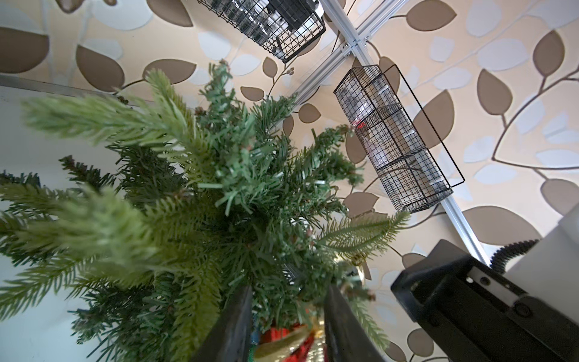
Q: From this vantage point, how far off is point <510, 339>? Tell me briefly.
A: Close to 142 mm.
Q: Please report the distance between the lens and point <370, 119>. Answer in a sentence.
A: It's roughly 493 mm from the lens.
Q: Need the farther of point <365, 79> and point <150, 312> from the camera. Tell me briefly.
A: point <365, 79>
Q: Please tell me the depth of point <362, 103> as seen from the camera. Tell me briefly.
A: 495 mm, roughly.
Q: Farther one, point <447, 307> or point <477, 169>? Answer in a sentence.
A: It's point <477, 169>.
Q: Based on this photo, what's the distance between point <510, 339> and point <362, 103>? Answer in a sentence.
A: They're about 452 mm apart.
